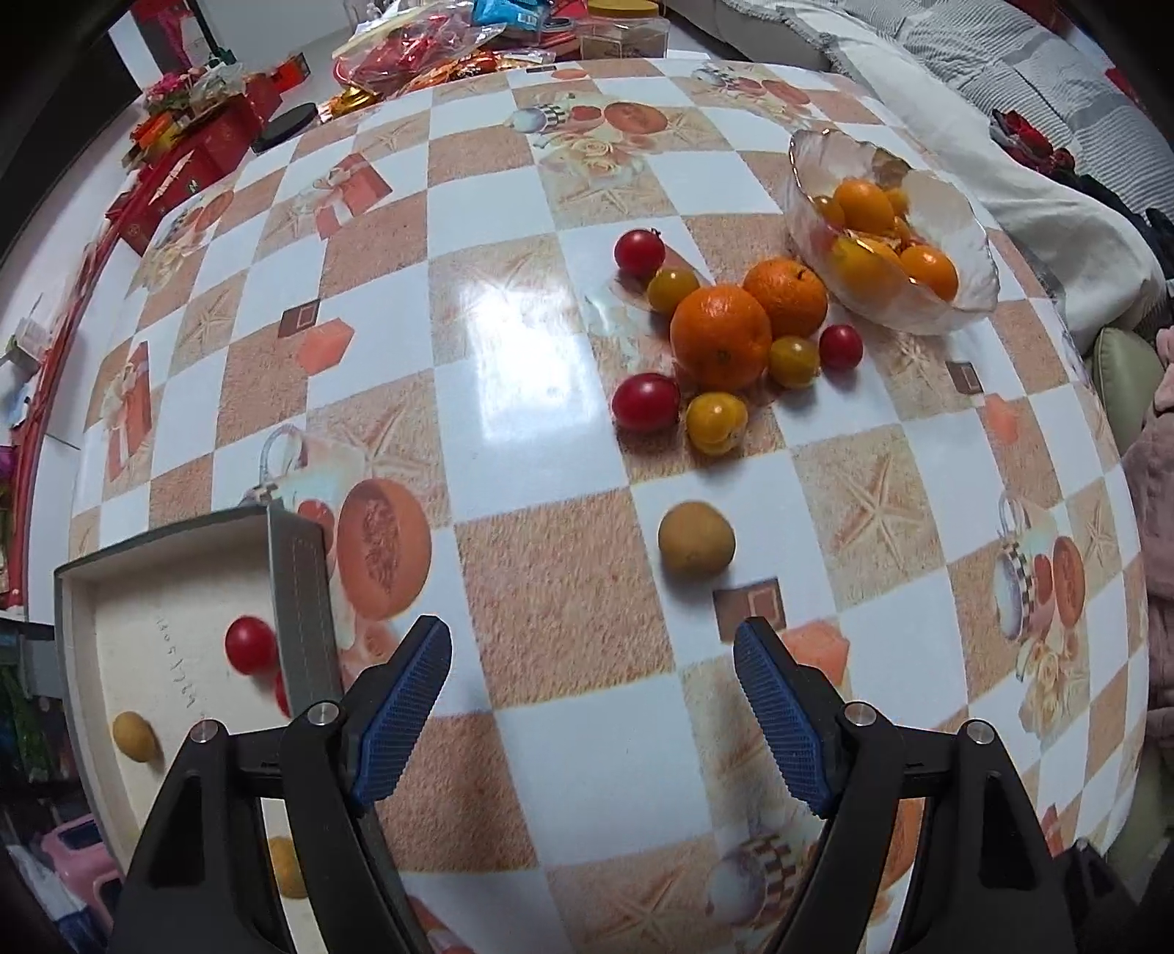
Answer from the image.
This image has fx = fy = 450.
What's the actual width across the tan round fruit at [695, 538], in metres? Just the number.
0.024
